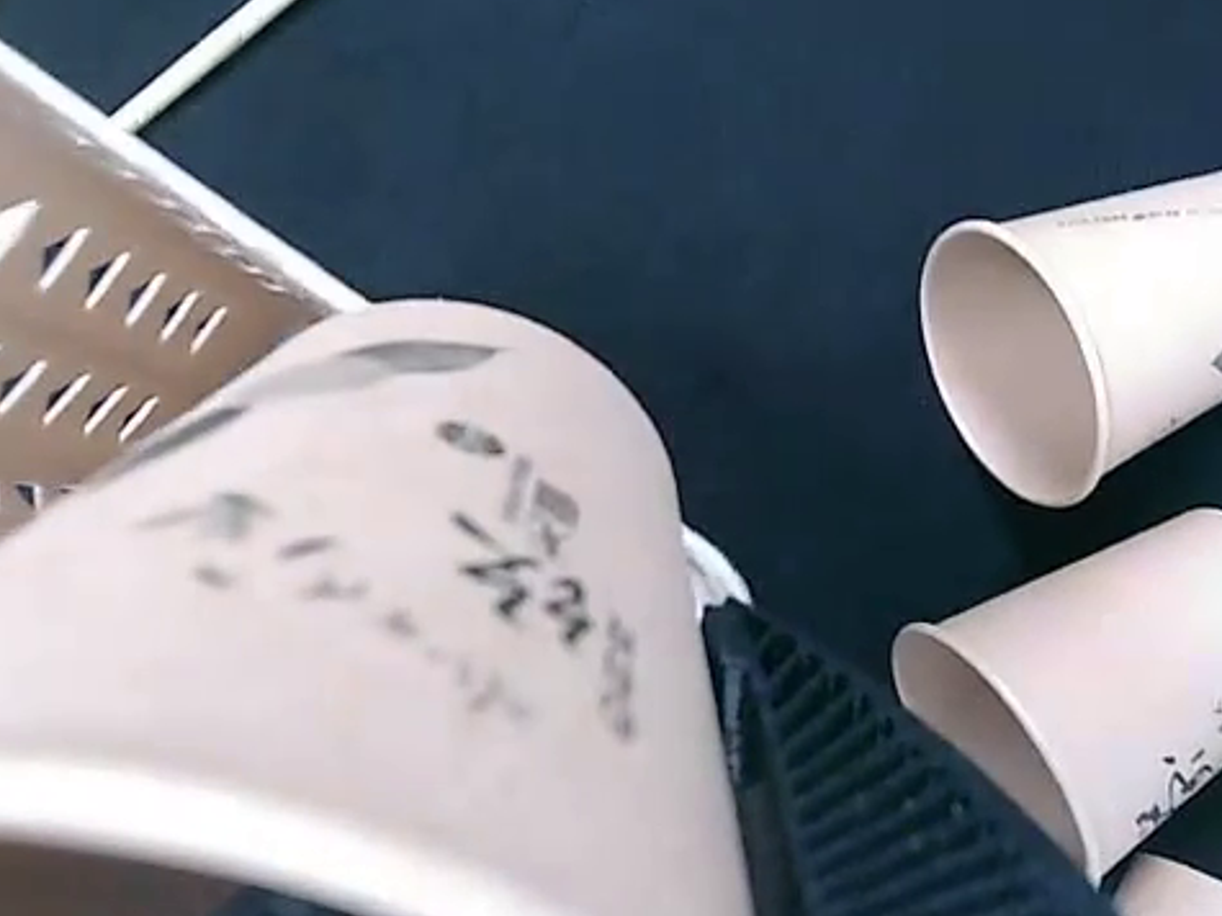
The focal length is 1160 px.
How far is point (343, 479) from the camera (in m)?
0.094
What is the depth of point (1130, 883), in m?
0.318
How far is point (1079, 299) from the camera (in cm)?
26.5
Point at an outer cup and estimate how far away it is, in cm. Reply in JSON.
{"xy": [1089, 325], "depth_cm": 26.4}
